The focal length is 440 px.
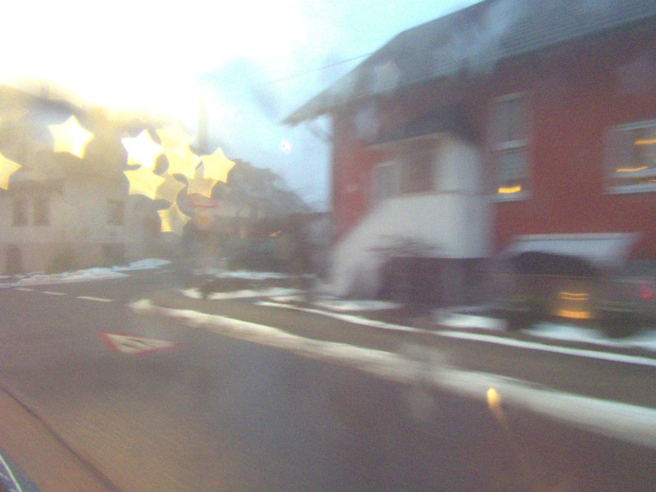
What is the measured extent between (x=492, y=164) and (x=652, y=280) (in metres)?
4.09

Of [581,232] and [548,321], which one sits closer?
[548,321]

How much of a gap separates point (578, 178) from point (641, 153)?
3.58 feet

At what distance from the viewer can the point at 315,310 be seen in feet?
31.0

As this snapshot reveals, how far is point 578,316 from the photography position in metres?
7.11

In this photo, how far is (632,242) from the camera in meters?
7.63

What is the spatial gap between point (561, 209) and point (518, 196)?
0.91 metres

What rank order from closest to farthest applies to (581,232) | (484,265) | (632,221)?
(632,221)
(581,232)
(484,265)

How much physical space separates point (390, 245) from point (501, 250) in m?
2.43

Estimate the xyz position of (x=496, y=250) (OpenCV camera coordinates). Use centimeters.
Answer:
(370, 9, 942)

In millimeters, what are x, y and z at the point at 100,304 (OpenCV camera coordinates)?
(-6062, 1515, 12079)

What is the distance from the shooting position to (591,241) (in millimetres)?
8020

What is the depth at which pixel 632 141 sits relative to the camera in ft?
25.5

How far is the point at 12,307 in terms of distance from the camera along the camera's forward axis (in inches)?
478

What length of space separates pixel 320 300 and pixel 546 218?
5040 millimetres

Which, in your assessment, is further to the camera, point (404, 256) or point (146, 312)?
point (146, 312)

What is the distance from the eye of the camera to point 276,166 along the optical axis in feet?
43.2

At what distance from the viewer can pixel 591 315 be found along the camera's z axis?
22.4 ft

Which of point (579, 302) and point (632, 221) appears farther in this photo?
point (579, 302)

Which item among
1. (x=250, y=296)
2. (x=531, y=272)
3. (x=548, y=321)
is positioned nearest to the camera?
(x=548, y=321)

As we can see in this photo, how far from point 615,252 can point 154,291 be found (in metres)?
12.7

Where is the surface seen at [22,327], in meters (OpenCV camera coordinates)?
(-5.97, 1.55, 8.92)

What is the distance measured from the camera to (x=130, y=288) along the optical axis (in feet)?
51.6
